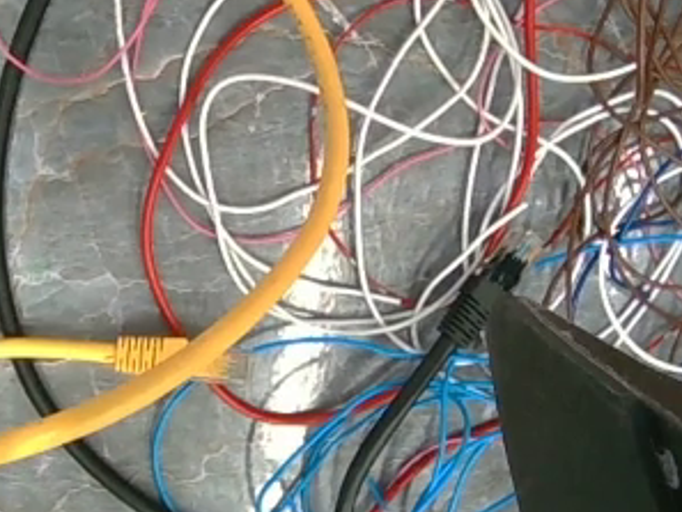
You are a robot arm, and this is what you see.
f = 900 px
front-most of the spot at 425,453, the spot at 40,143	the spot at 40,143
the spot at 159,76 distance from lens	10.6 inches
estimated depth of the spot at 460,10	11.5 inches
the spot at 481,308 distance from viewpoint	11.6 inches
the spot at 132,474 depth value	11.8 inches
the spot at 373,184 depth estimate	11.6 inches
